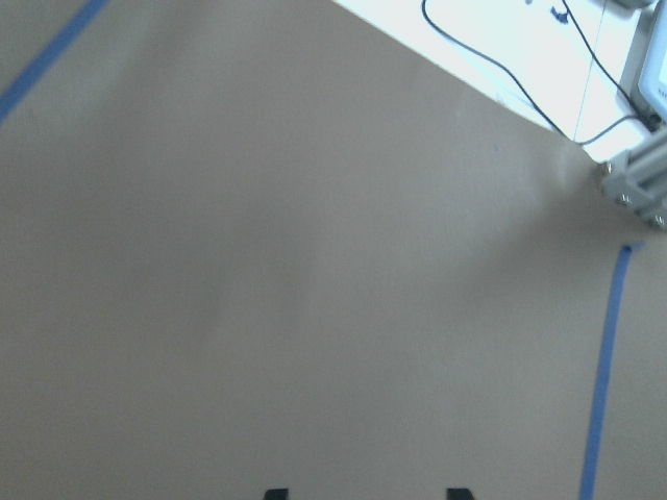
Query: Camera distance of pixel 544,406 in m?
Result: 0.311 m.
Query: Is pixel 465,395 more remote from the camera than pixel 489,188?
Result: No.
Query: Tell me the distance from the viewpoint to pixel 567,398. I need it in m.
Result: 0.318 m.
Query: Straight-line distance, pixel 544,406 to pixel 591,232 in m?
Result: 0.145 m.
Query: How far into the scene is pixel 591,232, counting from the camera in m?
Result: 0.373 m.
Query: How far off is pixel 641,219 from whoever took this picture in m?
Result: 0.389 m.
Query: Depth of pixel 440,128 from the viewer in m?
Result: 0.369 m.
